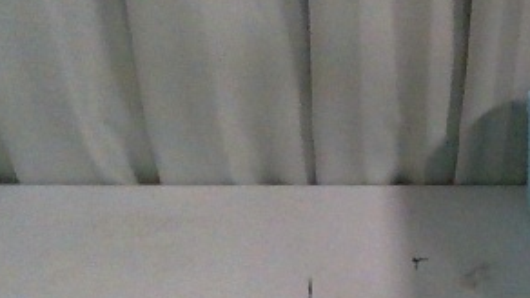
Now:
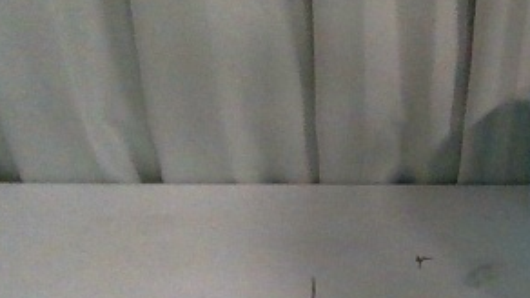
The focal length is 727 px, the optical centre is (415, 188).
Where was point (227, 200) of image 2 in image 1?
[224, 202]
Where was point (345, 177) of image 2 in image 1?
[342, 178]
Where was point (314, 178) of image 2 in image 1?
[311, 180]
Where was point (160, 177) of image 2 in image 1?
[157, 178]
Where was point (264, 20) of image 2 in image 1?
[260, 22]
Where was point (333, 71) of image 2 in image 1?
[329, 73]
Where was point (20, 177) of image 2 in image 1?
[18, 178]
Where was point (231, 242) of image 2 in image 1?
[228, 244]
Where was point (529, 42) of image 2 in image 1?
[525, 43]
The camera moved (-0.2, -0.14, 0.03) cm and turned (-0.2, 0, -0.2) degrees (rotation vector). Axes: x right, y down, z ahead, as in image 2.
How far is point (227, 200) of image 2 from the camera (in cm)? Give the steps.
Same point in image 1: (224, 202)
Lens distortion: small
Corrected for the turn = (224, 202) rotated by (0.2, 0, 0.2) degrees = (224, 199)
Shift in x = 224 - 227 = -3 px, too small to triangulate
Estimated depth ≈ 60.6 cm
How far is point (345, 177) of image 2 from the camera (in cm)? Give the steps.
Same point in image 1: (342, 178)
Lens distortion: small
Corrected for the turn = (342, 178) rotated by (0.2, 0, 0.2) degrees = (342, 175)
Shift in x = 342 - 345 = -3 px, too small to triangulate
Estimated depth ≈ 62.5 cm
